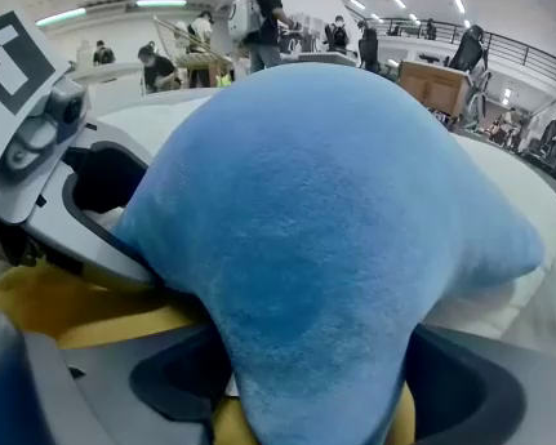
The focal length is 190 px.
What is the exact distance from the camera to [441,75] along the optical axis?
41.02 inches

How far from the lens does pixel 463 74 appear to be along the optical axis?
0.89m

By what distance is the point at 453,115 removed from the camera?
3.705 ft

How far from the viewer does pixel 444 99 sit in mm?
1112
